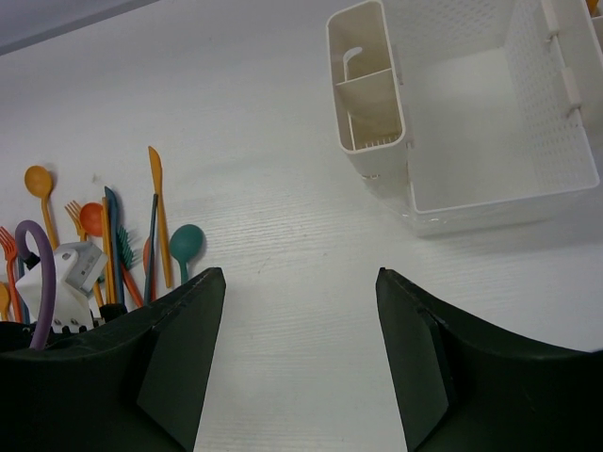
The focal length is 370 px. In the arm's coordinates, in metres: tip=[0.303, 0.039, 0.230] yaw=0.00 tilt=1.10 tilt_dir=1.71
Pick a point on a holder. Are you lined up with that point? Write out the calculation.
Holder: pixel (370, 90)
Going straight down, the gripper lands at: (366, 295)
Offset right in the picture ≈ 0.024 m
Offset up in the picture ≈ 0.147 m
Picture right, in the arm's axes = (cos(yaw), sin(yaw)) = (cos(0.00), sin(0.00)) = (1.000, 0.000)
Picture up, in the arm's axes = (-sin(yaw), cos(yaw)) = (0.000, 1.000)
Move = offset right × picture right + offset up × picture up = 0.024 × (1.000, 0.000) + 0.147 × (0.000, 1.000) = (0.024, 0.147) m
Goal = tip + move = (0.303, 0.039) + (0.024, 0.147) = (0.327, 0.186) m
Length of the move = √(0.024² + 0.147²) = 0.149 m
Lined up (within 0.02 m)? 0.149 ≥ 0.02, so no
